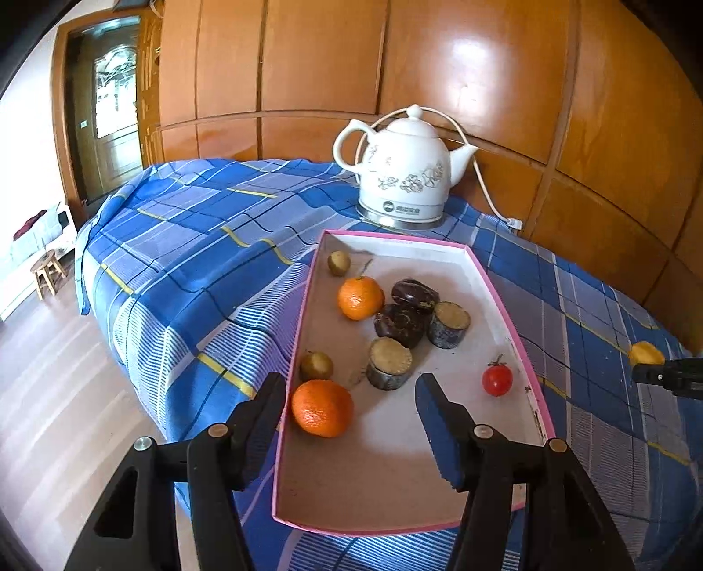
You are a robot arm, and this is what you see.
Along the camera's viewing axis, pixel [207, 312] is 22.6 centimeters out.
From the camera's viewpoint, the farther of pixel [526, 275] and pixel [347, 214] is pixel [347, 214].
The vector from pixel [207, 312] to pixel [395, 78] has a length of 57.2 centimeters.
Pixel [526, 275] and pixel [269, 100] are 76.4 centimeters apart.
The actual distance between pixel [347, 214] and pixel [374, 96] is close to 32.4 centimeters.
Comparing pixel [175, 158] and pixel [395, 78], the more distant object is pixel [175, 158].
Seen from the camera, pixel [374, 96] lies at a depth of 46.4 centimeters.
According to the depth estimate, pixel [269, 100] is 57.3 centimeters from the camera.
